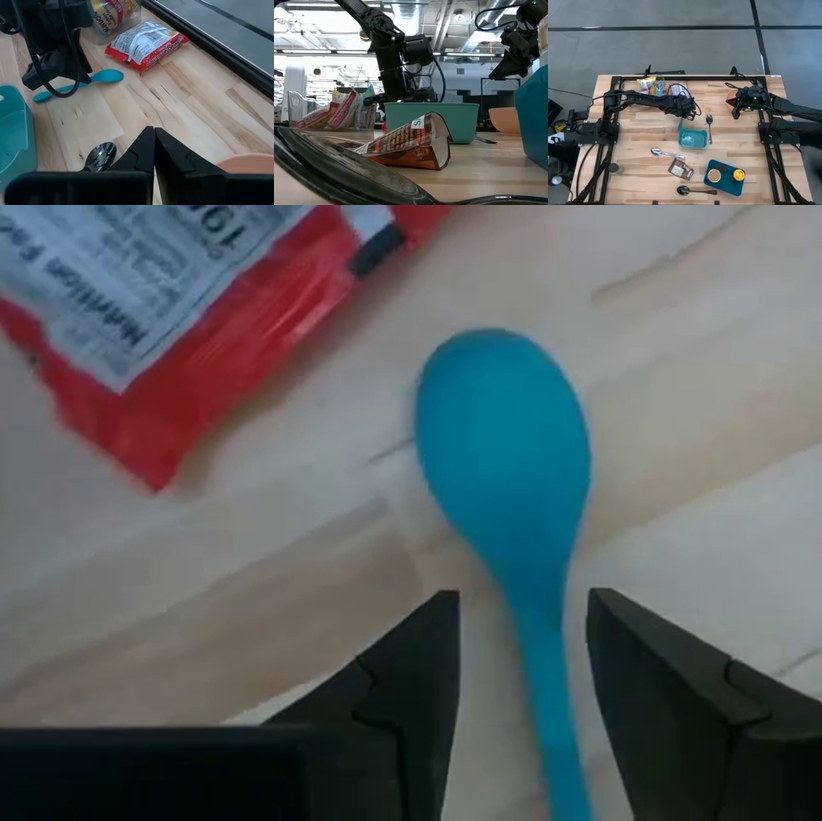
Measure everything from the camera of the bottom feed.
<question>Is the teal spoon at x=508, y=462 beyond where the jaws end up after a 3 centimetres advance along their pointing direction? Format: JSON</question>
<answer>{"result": false}</answer>
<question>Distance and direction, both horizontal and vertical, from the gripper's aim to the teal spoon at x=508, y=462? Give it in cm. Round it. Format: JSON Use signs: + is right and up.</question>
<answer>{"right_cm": 0, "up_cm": 3}</answer>
